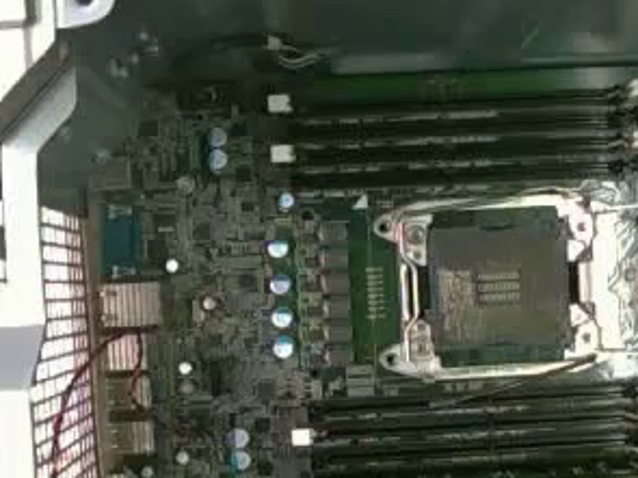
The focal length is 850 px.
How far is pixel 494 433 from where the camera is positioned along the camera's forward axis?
0.355m

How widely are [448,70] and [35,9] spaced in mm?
193

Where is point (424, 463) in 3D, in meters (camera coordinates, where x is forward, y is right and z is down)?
(0.354, 0.045, 0.095)

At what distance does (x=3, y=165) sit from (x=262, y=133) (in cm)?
14.9

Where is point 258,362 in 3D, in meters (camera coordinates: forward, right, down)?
(0.360, -0.026, 0.053)

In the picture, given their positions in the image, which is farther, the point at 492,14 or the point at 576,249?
the point at 576,249

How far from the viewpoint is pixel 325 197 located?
364 millimetres

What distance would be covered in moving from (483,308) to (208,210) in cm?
12.3

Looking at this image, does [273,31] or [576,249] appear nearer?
[273,31]

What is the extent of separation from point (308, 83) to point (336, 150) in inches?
1.17

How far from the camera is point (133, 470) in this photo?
1.122 ft

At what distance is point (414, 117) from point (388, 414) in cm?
12.6

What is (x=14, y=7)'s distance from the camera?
0.215m

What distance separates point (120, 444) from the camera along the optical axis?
0.338 metres

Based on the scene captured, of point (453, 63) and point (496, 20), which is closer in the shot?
point (496, 20)

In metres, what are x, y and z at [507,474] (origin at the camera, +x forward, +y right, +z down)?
(0.350, 0.080, 0.099)

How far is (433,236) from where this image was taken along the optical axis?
1.181 feet

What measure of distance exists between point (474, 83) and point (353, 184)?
0.219 feet

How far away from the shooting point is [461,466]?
353 mm

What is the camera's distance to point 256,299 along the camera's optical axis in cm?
36.1

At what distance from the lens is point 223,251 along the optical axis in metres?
0.362
